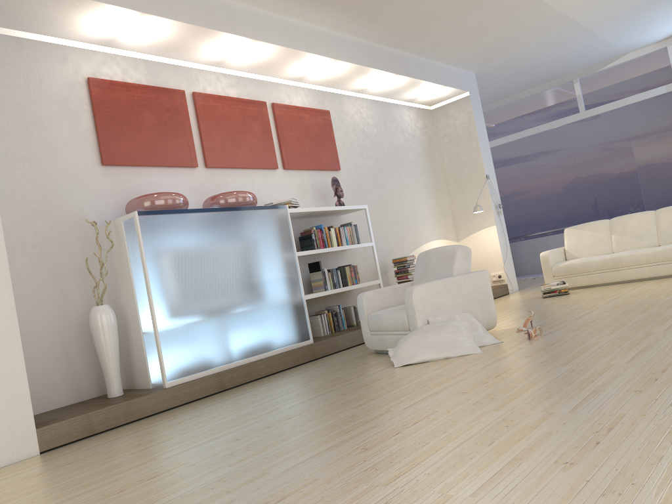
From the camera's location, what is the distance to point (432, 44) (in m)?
7.82

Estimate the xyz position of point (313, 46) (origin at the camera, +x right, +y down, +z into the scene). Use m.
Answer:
(-0.25, -2.29, 6.47)

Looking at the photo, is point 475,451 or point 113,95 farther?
point 113,95

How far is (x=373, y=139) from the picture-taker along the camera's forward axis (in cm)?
824

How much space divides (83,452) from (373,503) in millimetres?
2340

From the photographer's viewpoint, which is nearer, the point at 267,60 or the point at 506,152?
the point at 267,60

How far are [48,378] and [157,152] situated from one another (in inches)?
88.1

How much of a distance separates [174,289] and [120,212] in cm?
103

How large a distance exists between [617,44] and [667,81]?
26.3 ft

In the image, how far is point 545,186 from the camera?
50.6ft

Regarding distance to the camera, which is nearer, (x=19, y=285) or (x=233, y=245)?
(x=19, y=285)

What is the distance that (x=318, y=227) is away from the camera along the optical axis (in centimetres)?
658

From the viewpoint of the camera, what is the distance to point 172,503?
7.62 ft

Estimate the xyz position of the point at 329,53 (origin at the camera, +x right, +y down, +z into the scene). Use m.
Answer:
(-0.07, -2.27, 6.67)

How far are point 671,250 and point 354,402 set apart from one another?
534cm

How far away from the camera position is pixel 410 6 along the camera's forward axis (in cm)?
651

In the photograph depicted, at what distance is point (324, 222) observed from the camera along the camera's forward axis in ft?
23.6

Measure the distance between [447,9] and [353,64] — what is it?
125 centimetres

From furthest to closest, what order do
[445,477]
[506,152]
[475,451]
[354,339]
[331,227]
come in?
[506,152]
[331,227]
[354,339]
[475,451]
[445,477]

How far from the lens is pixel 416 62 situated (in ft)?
26.5

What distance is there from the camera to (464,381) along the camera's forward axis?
3515 millimetres

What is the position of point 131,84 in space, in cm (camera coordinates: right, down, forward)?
(-191, -156, 545)

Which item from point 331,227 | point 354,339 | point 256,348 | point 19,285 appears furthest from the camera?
point 331,227
